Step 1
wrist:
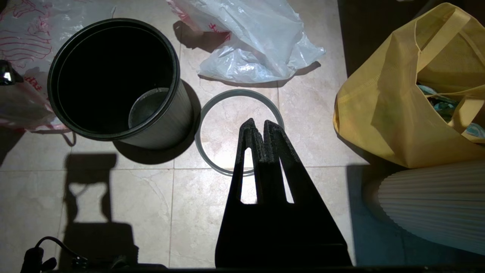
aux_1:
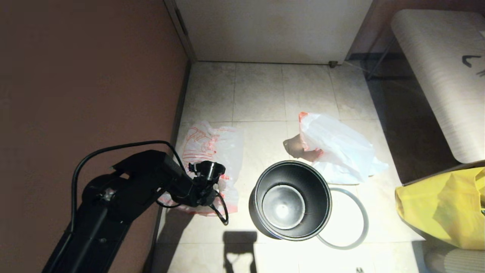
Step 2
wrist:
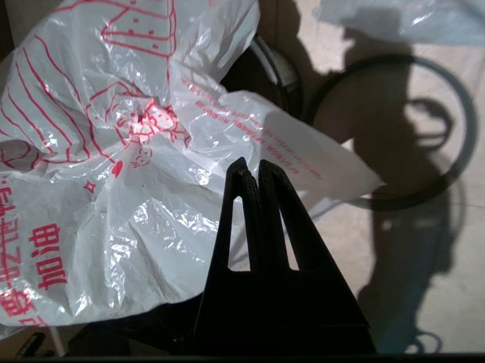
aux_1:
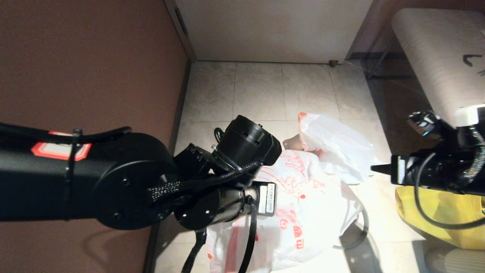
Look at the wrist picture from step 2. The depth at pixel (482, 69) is 47 centimetres.
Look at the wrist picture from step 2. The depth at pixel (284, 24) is 53 centimetres.
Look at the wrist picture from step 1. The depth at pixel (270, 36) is 62 centimetres.
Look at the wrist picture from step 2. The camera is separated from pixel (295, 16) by 52 centimetres.
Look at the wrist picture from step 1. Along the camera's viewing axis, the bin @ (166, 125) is 53 centimetres out.
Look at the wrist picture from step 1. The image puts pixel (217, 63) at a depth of 69 centimetres.
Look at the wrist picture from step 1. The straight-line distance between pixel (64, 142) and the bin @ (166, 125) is 40 centimetres.
